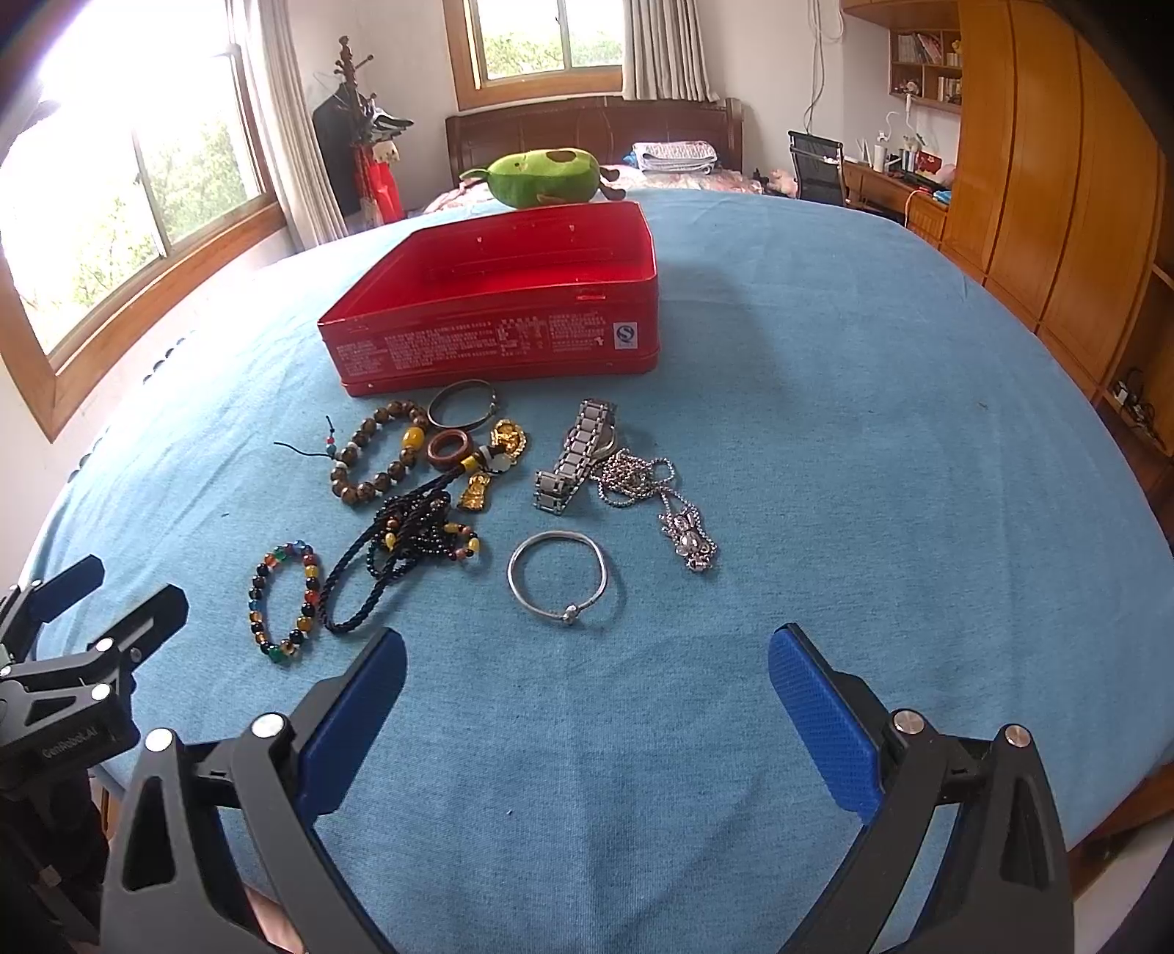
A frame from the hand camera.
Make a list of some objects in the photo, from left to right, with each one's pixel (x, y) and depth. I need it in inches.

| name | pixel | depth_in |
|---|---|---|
| colorful bead bracelet | [288, 647] | 7.3 |
| colorful bead bracelet | [350, 493] | 9.7 |
| black cord necklace | [411, 528] | 8.6 |
| brown ring | [439, 461] | 10.0 |
| gold pendant | [505, 434] | 10.5 |
| green plush toy | [537, 177] | 22.4 |
| red metal box | [571, 289] | 10.0 |
| silver metal watch | [592, 438] | 9.8 |
| silver chain necklace | [624, 479] | 9.4 |
| black chair | [818, 161] | 59.6 |

